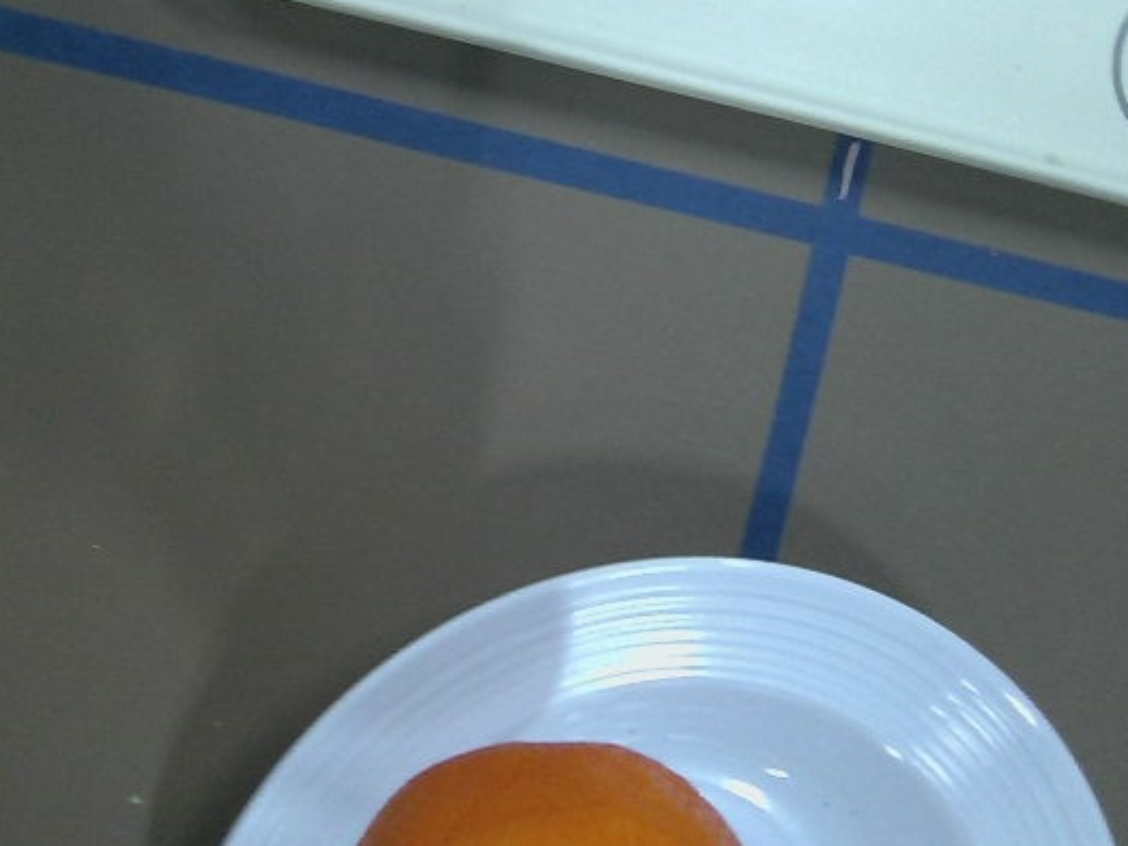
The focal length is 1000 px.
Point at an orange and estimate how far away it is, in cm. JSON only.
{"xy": [551, 834], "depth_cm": 14.8}
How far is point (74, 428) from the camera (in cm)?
23.7
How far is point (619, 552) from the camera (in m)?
0.252
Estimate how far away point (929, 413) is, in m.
0.261
